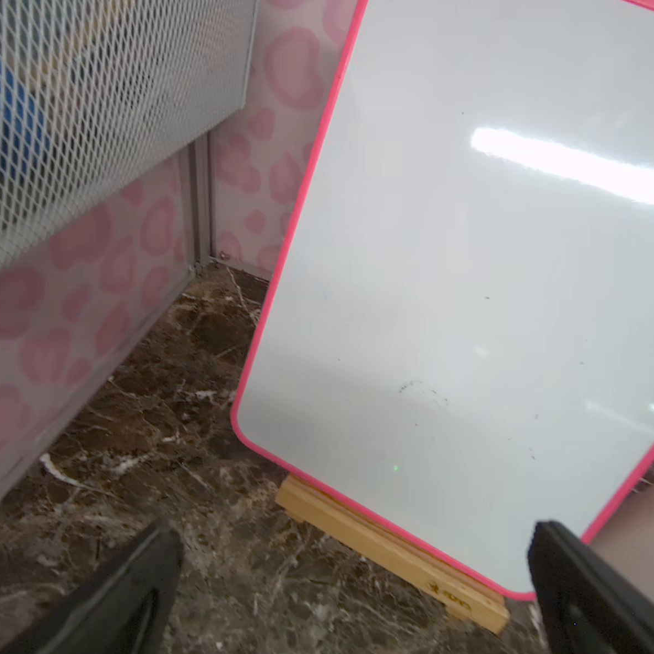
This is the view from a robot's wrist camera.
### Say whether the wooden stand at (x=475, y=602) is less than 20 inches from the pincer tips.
Yes.

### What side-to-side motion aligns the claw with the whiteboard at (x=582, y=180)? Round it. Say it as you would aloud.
Right five inches.

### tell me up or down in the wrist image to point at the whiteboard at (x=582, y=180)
Up.

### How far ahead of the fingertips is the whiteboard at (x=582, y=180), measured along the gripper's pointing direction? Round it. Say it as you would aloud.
Six inches.

